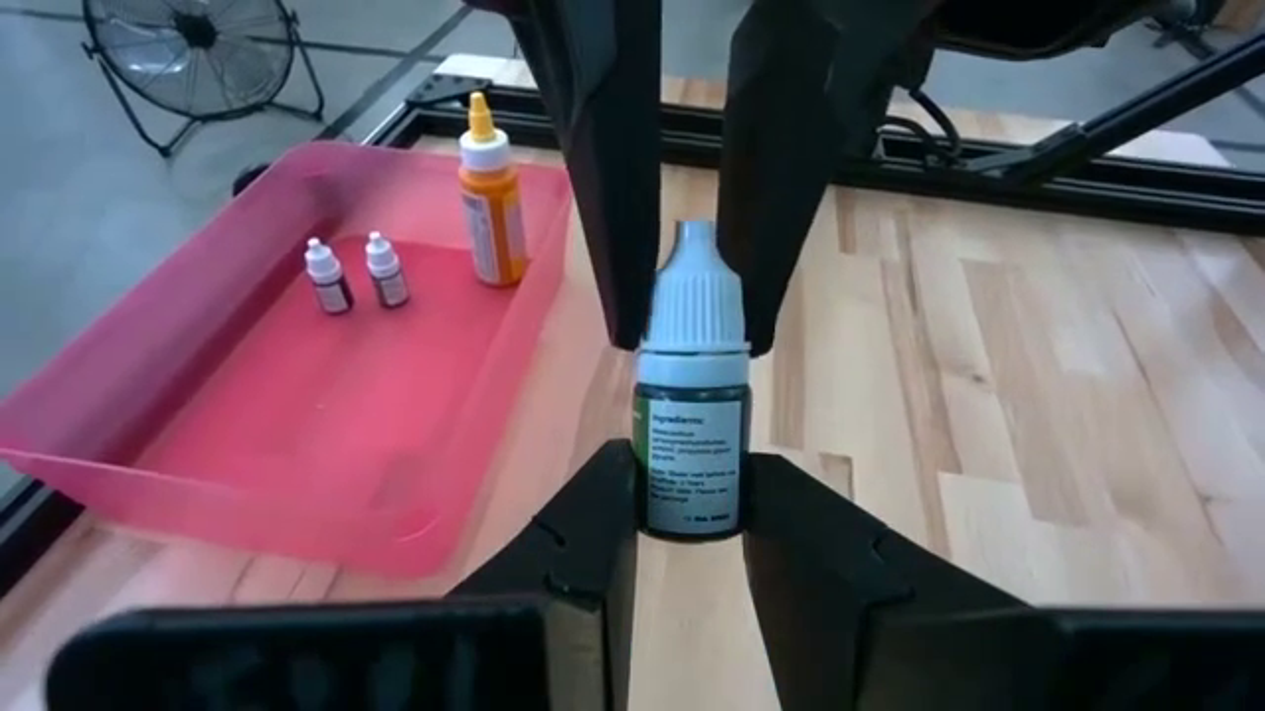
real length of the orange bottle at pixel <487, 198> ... 11.9 centimetres
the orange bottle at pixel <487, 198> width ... 3.3 centimetres
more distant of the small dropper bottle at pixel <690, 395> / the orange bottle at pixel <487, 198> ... the orange bottle
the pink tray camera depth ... 36.0 centimetres
